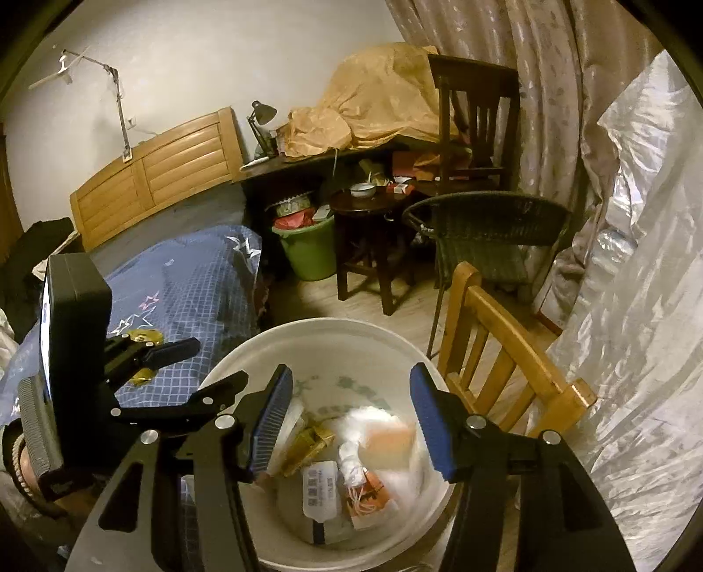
Compute the depth of pixel x=142, y=391 in camera coordinates.
26.2 cm
is pixel x=404, y=355 more distant from the lens than pixel x=220, y=270
nope
Along the viewing direction, how far away is pixel x=196, y=381?
29.2 cm
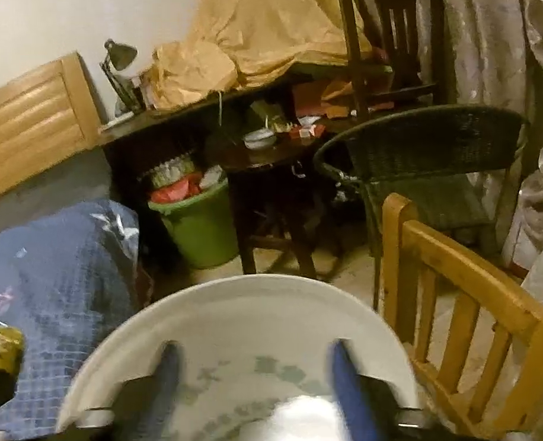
Compute the depth of pixel x=51, y=265 in camera coordinates.
53.7 cm
is pixel x=466, y=67 more distant from the lens than pixel x=385, y=362
yep
Along the viewing direction, how far away is pixel x=60, y=213?
80.5 cm
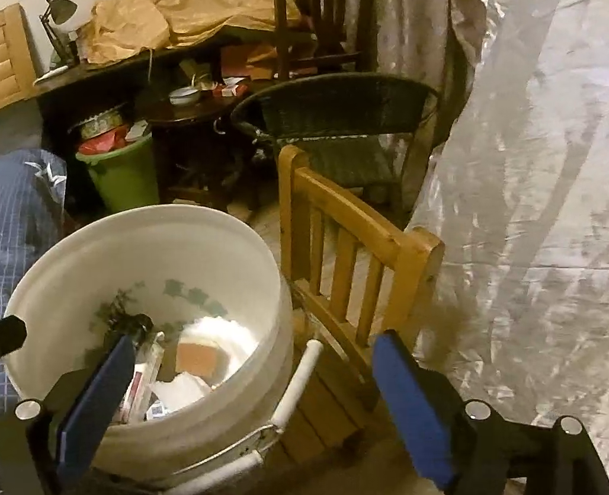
Compute the depth of pixel x=205, y=85 in camera coordinates.
128.9 cm
is pixel x=197, y=342 more distant from the lens than pixel x=553, y=264
yep
Along the viewing direction, how far away is pixel x=324, y=173?
94.9 cm
